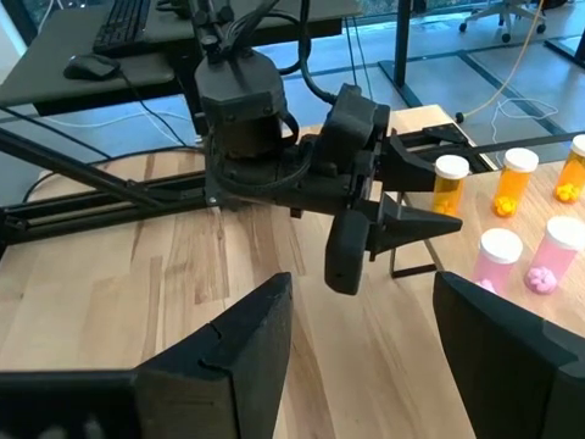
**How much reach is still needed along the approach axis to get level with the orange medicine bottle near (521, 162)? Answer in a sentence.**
The forward distance from the fingertips along the approach axis to the orange medicine bottle near (521, 162) is 22.8 centimetres.

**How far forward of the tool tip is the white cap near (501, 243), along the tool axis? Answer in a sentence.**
The approach depth from the fingertips to the white cap near (501, 243) is about 14.7 centimetres.

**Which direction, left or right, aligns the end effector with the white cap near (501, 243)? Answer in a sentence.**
To reach the white cap near (501, 243), the hand has to go right.

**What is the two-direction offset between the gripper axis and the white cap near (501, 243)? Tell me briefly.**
Move 10.3 centimetres to the right and 5.3 centimetres down.

